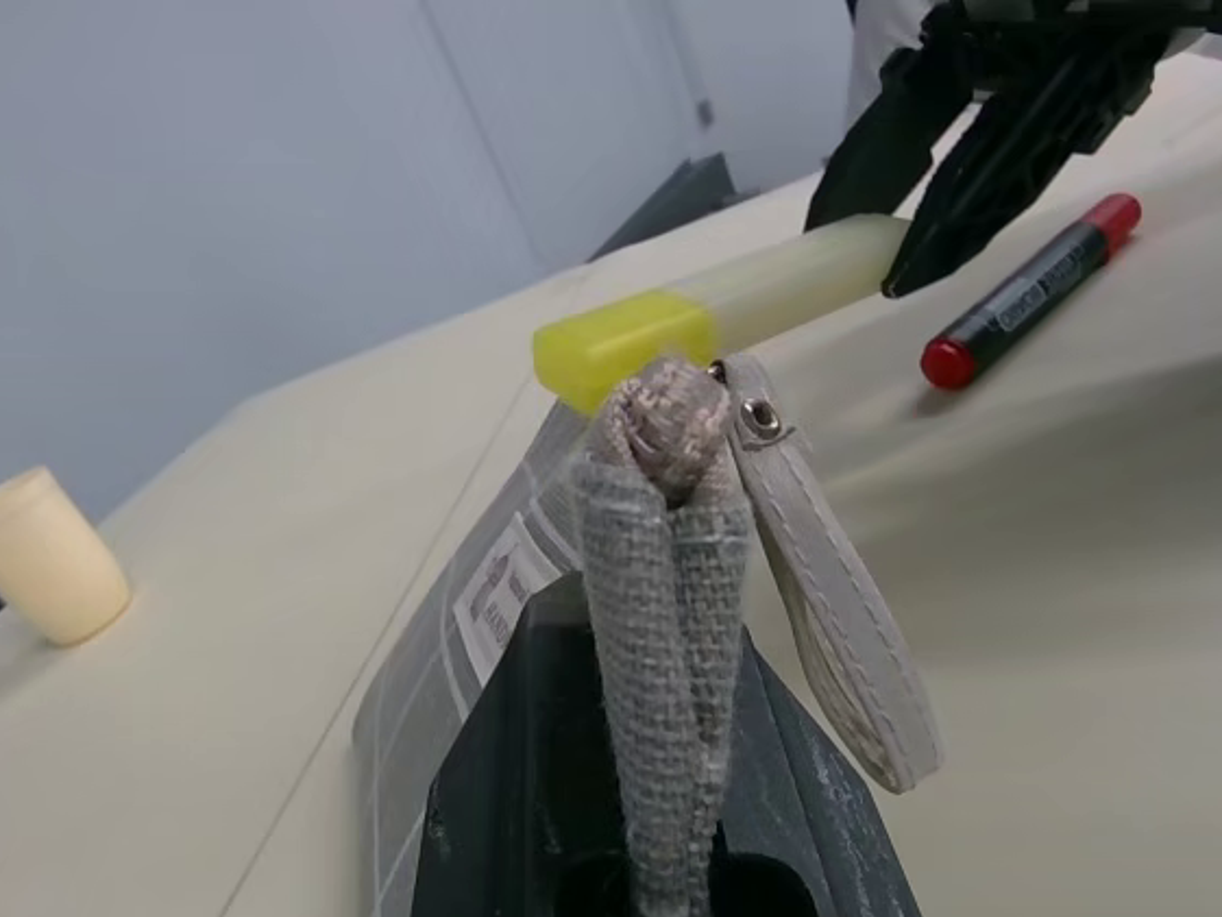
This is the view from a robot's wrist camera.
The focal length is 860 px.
| the red marker at (1029, 288) to the yellow-green cap at (624, 351) straight line | 0.183 m |
| the red marker at (1029, 288) physical width | 0.019 m |
| the red marker at (1029, 288) range from camera | 0.289 m |
| camera-to-yellow-green cap at (624, 351) distance | 0.192 m |
